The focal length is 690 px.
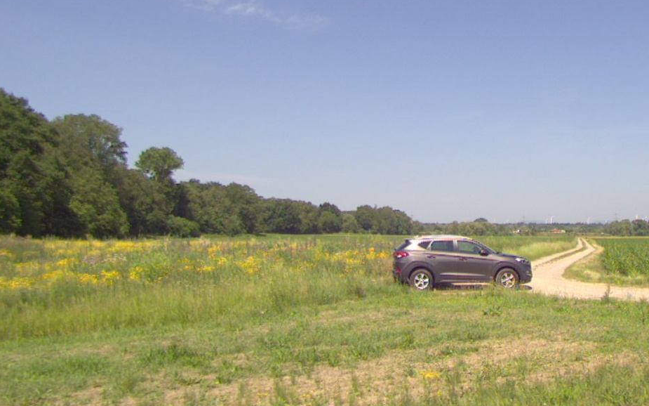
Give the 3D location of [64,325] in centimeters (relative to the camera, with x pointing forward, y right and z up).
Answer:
(1505, -520, -240)

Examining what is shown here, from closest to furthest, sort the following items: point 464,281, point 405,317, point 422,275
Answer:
point 405,317 < point 464,281 < point 422,275

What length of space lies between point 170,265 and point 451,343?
37.6 feet

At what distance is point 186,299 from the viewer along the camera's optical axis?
16.4m

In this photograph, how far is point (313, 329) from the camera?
42.2 feet

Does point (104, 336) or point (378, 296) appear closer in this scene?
point (104, 336)

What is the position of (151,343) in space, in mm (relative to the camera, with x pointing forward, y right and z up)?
(11329, -2651, -2106)

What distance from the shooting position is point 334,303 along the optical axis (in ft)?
55.3

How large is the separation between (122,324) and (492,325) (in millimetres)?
7566

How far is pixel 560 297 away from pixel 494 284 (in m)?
2.62

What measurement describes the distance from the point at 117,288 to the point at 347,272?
6.13 meters

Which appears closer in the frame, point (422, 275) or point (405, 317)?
point (405, 317)

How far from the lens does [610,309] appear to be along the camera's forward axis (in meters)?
14.1

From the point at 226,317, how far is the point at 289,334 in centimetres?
218

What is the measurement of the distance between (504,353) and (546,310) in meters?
4.38

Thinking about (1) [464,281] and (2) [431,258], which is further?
(2) [431,258]

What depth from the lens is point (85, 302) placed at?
1589cm

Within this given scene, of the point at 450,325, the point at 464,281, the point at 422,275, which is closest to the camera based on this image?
the point at 450,325

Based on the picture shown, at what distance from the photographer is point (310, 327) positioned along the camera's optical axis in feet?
42.8

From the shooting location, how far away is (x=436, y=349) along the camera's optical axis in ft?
35.5

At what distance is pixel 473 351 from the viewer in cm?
1067

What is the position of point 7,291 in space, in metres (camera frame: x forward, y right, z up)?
(15.75, -6.57, -1.80)

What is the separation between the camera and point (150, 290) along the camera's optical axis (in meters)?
17.5
